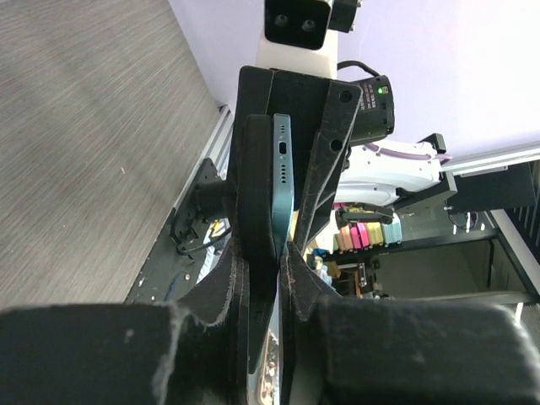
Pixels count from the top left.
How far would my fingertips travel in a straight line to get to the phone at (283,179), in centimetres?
Around 4.2 cm, I'd say.
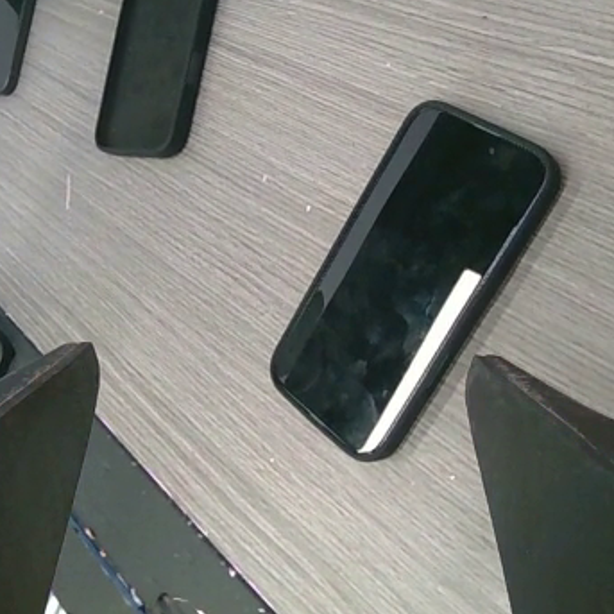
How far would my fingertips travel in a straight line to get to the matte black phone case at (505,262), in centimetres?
Around 15.6 cm, I'd say.
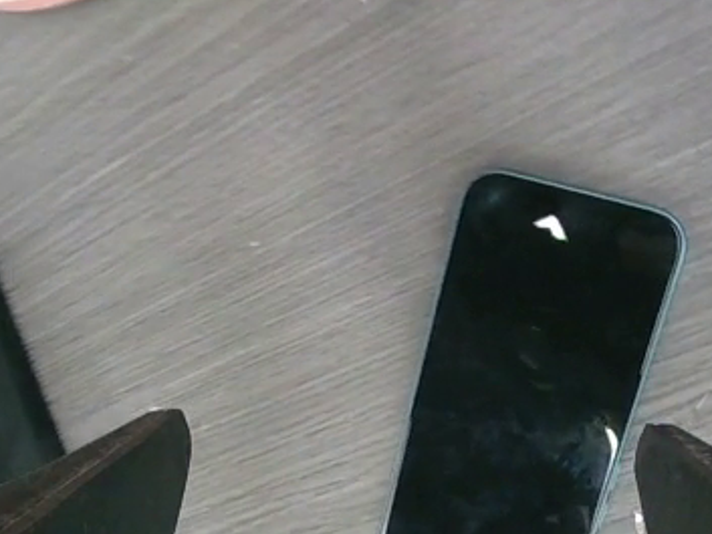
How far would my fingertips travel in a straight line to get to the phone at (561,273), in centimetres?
Around 11.3 cm, I'd say.
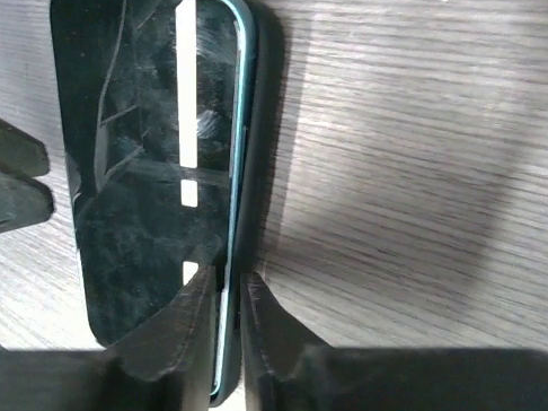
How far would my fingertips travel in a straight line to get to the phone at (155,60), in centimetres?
Around 7.3 cm, I'd say.
